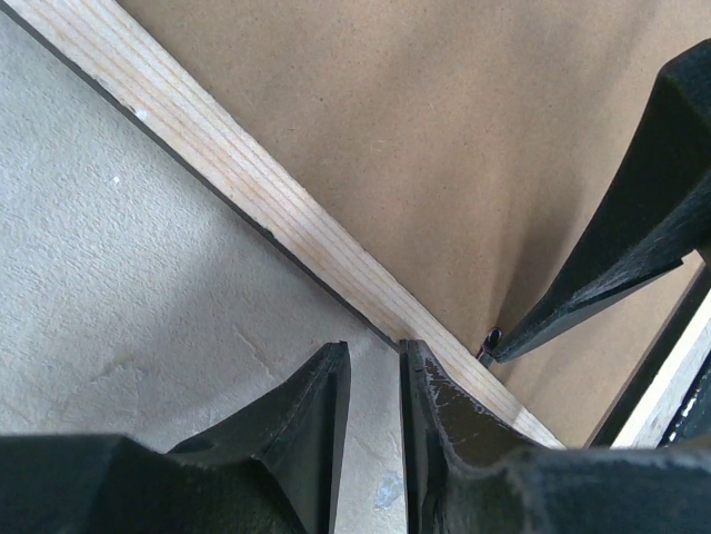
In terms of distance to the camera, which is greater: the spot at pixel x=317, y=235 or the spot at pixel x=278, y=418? spot at pixel x=317, y=235
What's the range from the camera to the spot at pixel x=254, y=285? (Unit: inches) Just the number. 5.6
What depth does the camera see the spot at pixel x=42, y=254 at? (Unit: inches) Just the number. 4.7
